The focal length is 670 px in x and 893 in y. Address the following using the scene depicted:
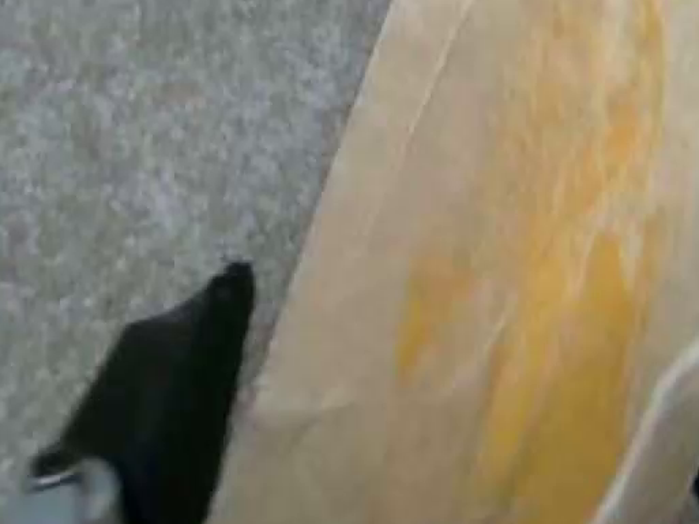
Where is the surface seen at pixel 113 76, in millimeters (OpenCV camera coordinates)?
(-64, -38, 188)

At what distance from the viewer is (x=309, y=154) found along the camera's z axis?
0.560 feet

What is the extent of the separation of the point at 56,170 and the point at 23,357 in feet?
0.137

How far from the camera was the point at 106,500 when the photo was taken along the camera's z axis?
0.252 feet

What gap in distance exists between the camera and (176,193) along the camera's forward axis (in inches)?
6.57

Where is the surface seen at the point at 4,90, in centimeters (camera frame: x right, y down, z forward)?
(-9.4, -3.5, 18.8)

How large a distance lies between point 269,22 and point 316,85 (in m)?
0.026

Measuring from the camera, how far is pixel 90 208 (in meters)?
0.167

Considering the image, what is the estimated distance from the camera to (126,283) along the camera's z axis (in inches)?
6.10

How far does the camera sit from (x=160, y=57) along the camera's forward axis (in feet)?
0.627

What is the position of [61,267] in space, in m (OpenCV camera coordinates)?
(-0.067, 0.001, 0.159)

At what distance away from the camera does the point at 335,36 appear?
191 mm

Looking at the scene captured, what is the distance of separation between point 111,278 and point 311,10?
0.084 metres

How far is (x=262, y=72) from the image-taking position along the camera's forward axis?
186 mm

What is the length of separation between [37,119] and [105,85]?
0.061 feet

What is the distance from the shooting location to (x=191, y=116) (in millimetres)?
179
